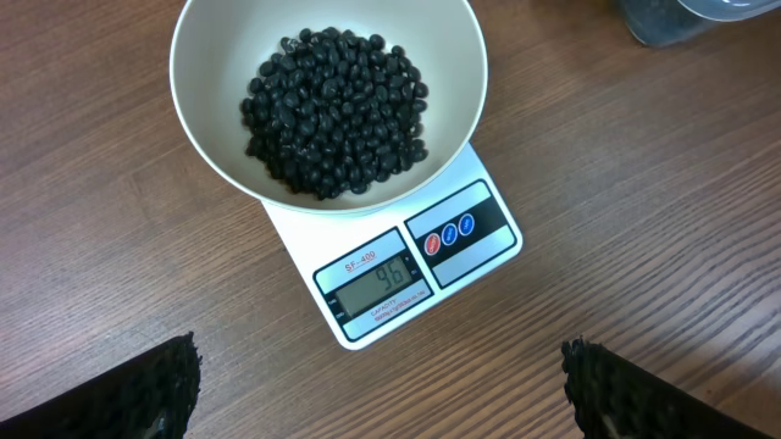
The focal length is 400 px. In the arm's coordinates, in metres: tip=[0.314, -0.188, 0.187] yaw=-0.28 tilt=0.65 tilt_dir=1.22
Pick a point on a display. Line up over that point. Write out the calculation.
Display: pixel (388, 278)
Going straight down, the gripper lands at: (375, 317)
Gap right in the image ~ 0.008 m
Gap up in the image ~ 0.026 m
Image right, in the arm's axes = (cos(yaw), sin(yaw)) = (cos(-0.28), sin(-0.28)) = (0.961, -0.276)
Image up, in the arm's axes = (-sin(yaw), cos(yaw)) = (0.276, 0.961)
Move = gap right * image right + gap up * image up = 0.008 * (0.961, -0.276) + 0.026 * (0.276, 0.961) = (0.015, 0.023) m
New position = tip + move = (0.314, -0.188) + (0.015, 0.023) = (0.329, -0.165) m
Length of the move = sqrt(0.015**2 + 0.023**2) = 0.027 m
Already lined up (within 0.02 m)? 0.027 >= 0.02, so no
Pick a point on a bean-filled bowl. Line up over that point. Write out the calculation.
Bean-filled bowl: pixel (232, 32)
Going straight down, the gripper lands at: (375, 317)
Gap right in the image ~ -0.093 m
Gap up in the image ~ 0.174 m
Image right, in the arm's axes = (cos(yaw), sin(yaw)) = (cos(-0.28), sin(-0.28)) = (0.961, -0.276)
Image up, in the arm's axes = (-sin(yaw), cos(yaw)) = (0.276, 0.961)
Move = gap right * image right + gap up * image up = -0.093 * (0.961, -0.276) + 0.174 * (0.276, 0.961) = (-0.041, 0.193) m
New position = tip + move = (0.314, -0.188) + (-0.041, 0.193) = (0.273, 0.005) m
Length of the move = sqrt((-0.041)**2 + 0.193**2) = 0.197 m
Already lined up (within 0.02 m)? 0.197 >= 0.02, so no
